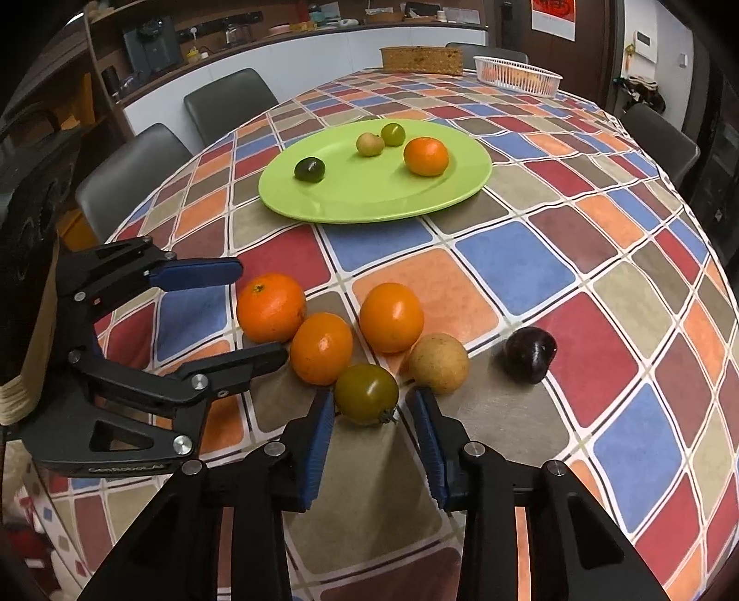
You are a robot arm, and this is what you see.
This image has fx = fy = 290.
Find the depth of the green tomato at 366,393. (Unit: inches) 4.5 inches
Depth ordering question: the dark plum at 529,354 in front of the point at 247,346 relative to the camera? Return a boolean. True
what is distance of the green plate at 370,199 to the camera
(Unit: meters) 0.218 meters
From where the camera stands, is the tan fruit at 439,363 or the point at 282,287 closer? The tan fruit at 439,363
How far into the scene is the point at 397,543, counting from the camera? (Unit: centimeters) 9.6 centimeters
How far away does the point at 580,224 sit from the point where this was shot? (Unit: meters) 0.191 meters
